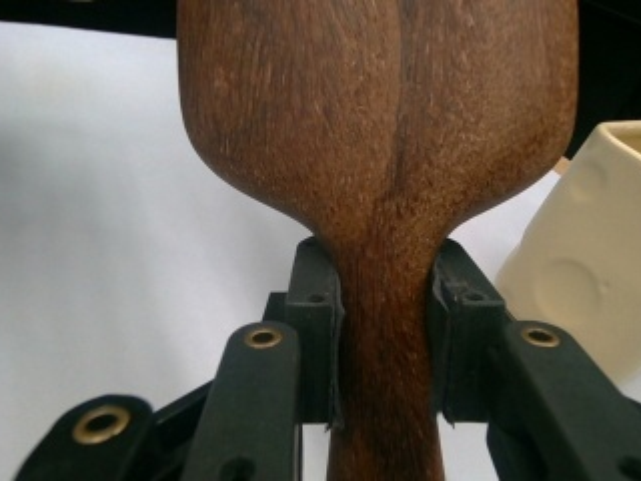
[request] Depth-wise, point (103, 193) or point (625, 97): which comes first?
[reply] Point (103, 193).
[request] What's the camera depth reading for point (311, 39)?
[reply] 0.079 meters.
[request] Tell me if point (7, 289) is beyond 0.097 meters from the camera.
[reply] Yes.
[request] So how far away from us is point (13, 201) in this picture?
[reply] 0.227 meters.
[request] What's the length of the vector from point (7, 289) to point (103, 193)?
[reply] 0.075 meters.
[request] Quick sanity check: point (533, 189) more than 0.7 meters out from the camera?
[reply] No.
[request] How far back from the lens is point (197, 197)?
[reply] 0.263 meters.
